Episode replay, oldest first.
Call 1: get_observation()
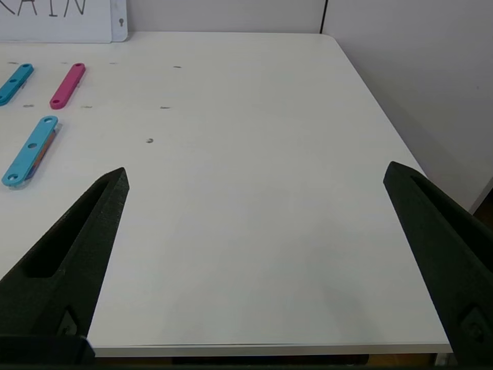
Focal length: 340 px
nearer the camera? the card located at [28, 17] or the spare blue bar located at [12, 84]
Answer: The spare blue bar
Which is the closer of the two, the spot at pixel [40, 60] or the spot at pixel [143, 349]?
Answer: The spot at pixel [143, 349]
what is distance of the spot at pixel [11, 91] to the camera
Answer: 44.0 centimetres
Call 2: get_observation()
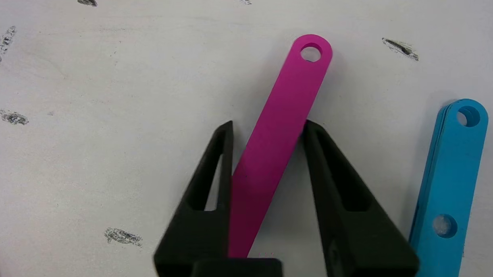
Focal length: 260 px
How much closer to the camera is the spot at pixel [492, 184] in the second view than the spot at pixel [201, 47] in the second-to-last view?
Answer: 47.5 centimetres
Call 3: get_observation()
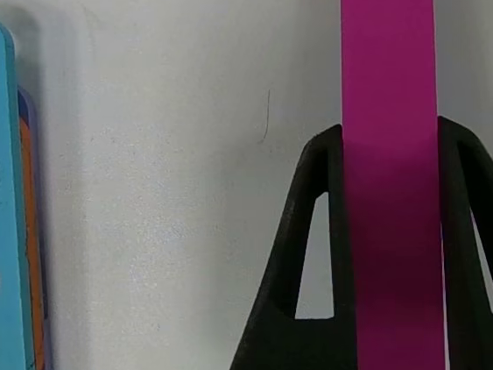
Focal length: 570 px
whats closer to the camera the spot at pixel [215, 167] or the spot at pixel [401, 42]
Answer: The spot at pixel [401, 42]
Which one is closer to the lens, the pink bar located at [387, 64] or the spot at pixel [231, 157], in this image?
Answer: The pink bar located at [387, 64]
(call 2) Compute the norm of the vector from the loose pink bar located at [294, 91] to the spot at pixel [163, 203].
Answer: 8.0 centimetres
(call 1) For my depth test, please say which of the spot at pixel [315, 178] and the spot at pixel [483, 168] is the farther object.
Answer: The spot at pixel [483, 168]
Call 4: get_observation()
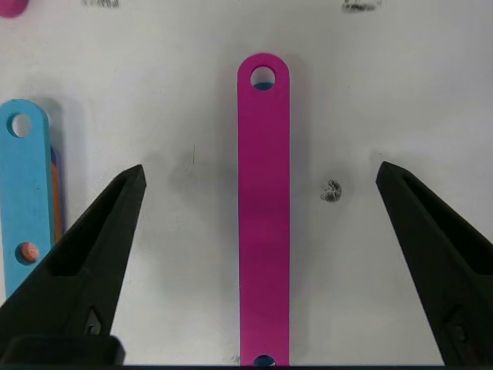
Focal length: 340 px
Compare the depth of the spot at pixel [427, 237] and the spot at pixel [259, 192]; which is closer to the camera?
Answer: The spot at pixel [427, 237]
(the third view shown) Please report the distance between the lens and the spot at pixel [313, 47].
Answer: 13.2 centimetres
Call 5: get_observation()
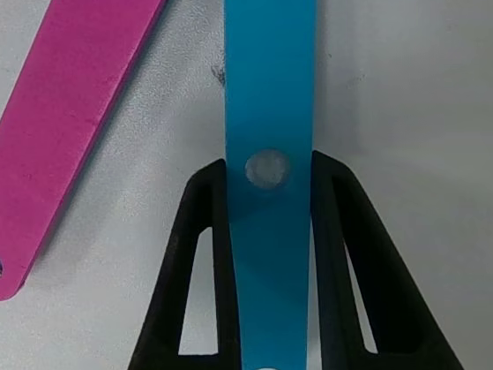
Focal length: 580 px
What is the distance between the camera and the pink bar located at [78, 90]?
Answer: 11.9 centimetres
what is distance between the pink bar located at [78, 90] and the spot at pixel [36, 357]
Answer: 7.9 centimetres
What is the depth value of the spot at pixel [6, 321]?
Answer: 15.1 centimetres
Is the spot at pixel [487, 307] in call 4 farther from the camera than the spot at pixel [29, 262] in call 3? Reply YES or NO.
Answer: NO
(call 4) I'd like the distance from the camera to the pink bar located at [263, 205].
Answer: 12.3 centimetres
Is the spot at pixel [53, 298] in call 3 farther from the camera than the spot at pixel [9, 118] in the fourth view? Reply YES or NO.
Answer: YES
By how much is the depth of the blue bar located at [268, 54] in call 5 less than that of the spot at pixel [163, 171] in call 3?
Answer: 2.5 centimetres
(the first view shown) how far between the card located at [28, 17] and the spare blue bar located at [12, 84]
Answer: 20.8 centimetres
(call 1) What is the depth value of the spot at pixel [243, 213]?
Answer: 30.6 centimetres
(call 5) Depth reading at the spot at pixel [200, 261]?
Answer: 14.2 centimetres
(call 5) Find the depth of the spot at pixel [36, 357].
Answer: 15.4 centimetres
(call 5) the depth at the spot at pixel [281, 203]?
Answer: 12.4 centimetres
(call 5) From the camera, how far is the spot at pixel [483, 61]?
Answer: 12.4 centimetres
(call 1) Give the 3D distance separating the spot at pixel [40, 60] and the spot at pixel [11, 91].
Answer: 11.9 centimetres
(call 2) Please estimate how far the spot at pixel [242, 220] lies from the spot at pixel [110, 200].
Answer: 6.4 centimetres
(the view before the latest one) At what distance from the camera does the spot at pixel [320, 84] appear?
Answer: 13.7 centimetres
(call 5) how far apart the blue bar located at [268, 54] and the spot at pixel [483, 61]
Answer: 4.6 centimetres
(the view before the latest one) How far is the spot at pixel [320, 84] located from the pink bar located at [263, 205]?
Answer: 5.5 centimetres
